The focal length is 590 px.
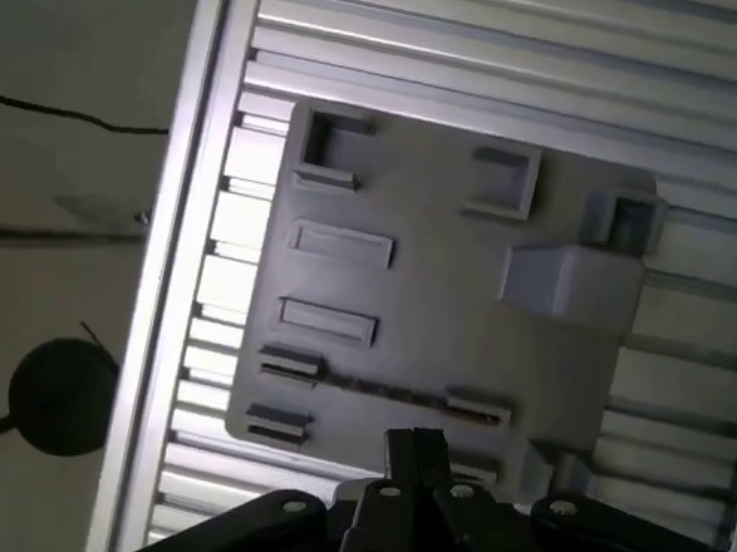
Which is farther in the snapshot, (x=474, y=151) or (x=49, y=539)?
(x=49, y=539)

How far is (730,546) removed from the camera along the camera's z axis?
1.110 ft

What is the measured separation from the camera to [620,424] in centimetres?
35.1

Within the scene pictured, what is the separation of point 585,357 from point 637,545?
255 millimetres

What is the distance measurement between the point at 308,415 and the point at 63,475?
1097 mm

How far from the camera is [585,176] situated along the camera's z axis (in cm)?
34.1

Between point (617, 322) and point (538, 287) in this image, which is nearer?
point (617, 322)

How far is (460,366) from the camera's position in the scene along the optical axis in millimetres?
345

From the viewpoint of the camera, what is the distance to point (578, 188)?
341mm

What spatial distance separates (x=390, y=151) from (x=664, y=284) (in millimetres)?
180

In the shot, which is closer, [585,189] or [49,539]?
[585,189]

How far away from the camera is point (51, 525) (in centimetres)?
121.7

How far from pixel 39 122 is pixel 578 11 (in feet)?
3.848

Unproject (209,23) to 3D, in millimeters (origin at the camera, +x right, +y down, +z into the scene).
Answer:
(-96, -153, 351)

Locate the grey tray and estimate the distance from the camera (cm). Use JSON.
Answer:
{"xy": [438, 304], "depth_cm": 34.4}

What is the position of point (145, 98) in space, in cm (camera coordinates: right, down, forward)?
(-45.1, -35.8, 117.7)

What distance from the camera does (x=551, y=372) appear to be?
34.5 cm

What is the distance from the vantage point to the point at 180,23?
1172 millimetres
